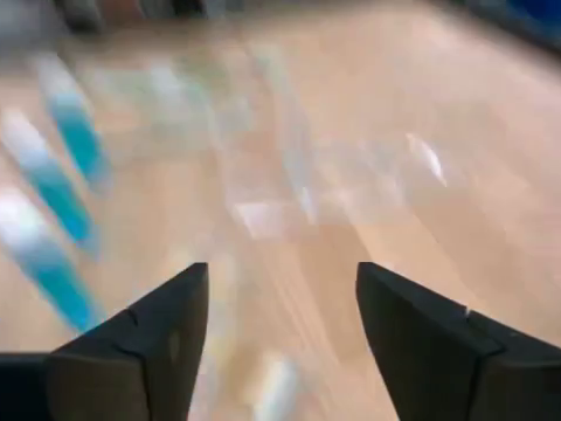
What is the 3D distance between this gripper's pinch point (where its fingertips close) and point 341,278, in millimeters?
139

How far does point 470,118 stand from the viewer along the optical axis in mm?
357

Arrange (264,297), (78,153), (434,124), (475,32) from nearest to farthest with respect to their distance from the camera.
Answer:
(264,297) → (78,153) → (434,124) → (475,32)

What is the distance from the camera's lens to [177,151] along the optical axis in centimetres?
33.9

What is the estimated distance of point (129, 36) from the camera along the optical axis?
0.534 m

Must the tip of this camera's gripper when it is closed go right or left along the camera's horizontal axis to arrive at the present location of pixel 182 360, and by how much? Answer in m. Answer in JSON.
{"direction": "left", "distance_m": 0.021}

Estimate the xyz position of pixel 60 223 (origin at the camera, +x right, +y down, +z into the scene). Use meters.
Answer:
(-0.172, 0.010, 0.278)

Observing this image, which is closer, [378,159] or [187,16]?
[378,159]

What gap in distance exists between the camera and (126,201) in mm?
296

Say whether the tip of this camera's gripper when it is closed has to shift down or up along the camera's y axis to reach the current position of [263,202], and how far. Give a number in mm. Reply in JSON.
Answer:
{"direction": "up", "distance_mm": 25}

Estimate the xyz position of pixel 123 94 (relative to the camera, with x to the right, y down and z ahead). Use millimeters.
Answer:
(-181, -134, 417)

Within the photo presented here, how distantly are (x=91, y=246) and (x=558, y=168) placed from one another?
0.359 m

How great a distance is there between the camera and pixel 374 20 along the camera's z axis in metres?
0.527

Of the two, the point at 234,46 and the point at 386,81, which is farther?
the point at 234,46

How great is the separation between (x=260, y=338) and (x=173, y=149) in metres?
0.201

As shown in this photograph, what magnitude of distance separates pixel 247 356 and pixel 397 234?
0.131 metres

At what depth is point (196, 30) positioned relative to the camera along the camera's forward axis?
1.753 feet

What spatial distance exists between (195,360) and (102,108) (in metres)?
0.385

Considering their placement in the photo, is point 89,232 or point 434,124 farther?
point 434,124

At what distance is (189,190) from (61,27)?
430 millimetres

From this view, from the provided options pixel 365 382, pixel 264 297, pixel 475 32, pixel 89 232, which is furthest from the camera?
pixel 475 32

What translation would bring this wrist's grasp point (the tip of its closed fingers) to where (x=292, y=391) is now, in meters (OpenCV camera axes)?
(0.005, 0.074, 0.085)

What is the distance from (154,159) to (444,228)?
242 mm

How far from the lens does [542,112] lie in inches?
14.16

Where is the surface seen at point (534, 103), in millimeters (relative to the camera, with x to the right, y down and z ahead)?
(236, -100, 371)

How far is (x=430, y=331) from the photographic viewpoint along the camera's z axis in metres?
0.073

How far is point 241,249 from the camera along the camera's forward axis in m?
0.259
